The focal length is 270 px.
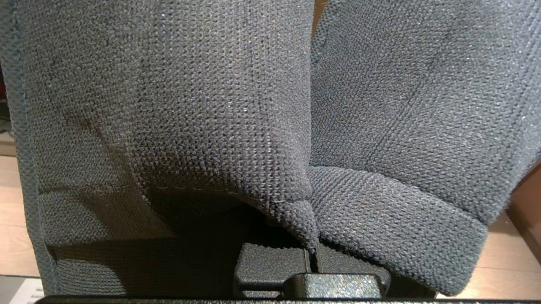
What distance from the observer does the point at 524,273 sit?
2.582ft

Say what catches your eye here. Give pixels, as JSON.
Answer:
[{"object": "slippers", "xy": [169, 106]}]

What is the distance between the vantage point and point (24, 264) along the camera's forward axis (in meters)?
0.69

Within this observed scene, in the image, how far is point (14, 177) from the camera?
0.88 metres

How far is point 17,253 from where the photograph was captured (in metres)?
0.71
